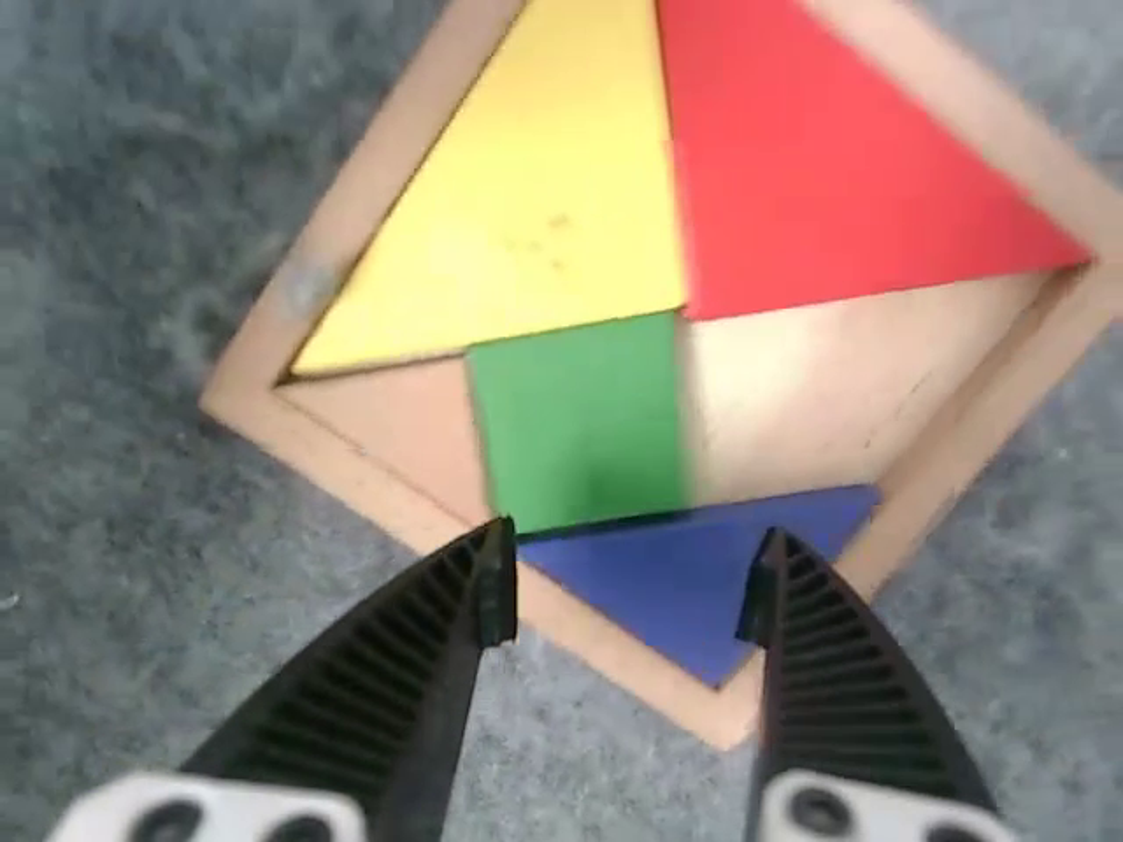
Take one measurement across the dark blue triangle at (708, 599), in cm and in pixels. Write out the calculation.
Real size ~ 3.5 cm
Opposite edges: (695, 510), (721, 685)
Size in the image = sqrt((721 - 695)**2 + (685 - 510)**2) = 177 px
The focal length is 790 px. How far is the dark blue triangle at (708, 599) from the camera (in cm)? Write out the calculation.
Depth = focal length * real size / size in the image = 790 * 3.5 / 177 = 15.6 cm
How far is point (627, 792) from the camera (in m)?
0.170
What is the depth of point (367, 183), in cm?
13.7
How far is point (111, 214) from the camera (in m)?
0.146
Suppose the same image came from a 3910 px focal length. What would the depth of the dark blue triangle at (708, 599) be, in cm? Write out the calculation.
Depth = focal length * real size / size in the image = 3910 * 3.5 / 177 = 77.3 cm
